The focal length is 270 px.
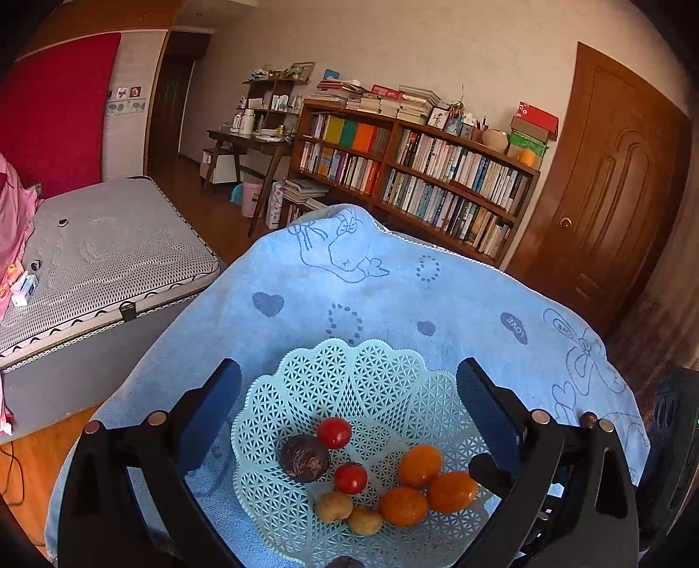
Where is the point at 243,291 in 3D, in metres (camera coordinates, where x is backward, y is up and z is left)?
(-0.265, -0.006, 0.106)

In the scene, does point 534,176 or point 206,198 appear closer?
point 534,176

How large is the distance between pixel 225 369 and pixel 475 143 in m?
1.412

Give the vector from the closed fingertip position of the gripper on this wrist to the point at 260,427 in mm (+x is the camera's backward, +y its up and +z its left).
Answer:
(-44, -71, 65)

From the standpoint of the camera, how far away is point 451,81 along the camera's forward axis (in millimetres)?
1127

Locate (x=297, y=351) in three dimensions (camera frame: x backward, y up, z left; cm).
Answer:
(-21.5, -5.3, 4.1)

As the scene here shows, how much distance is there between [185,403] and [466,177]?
1.475 meters

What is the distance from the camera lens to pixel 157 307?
784mm

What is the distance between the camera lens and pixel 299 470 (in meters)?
0.161

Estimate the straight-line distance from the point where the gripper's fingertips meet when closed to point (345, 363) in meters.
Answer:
0.121

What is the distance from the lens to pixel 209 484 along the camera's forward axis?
0.131 metres

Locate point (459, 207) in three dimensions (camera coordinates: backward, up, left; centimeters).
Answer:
(-130.8, 42.0, -60.5)

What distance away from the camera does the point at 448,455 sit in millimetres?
201

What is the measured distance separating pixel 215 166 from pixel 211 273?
220.4 centimetres

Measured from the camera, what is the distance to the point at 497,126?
1.067m

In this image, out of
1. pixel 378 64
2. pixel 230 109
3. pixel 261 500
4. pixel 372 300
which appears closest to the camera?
pixel 261 500

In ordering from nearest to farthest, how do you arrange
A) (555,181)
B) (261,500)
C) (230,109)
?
(261,500) → (555,181) → (230,109)

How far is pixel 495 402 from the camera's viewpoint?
0.076 meters

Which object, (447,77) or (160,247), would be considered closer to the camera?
(160,247)

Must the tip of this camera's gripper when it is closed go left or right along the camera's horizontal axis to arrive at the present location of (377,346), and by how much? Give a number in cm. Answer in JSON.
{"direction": "right", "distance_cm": 2.9}

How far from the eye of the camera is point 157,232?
1031mm

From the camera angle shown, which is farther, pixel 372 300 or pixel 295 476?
pixel 372 300

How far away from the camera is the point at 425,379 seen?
9.73 inches

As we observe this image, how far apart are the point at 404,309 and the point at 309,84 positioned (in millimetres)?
2335

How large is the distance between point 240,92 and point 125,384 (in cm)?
357.3

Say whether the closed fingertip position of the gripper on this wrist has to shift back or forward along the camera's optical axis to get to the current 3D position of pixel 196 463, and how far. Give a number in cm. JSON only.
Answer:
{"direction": "back", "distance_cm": 6.8}

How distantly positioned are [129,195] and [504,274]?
2038 mm
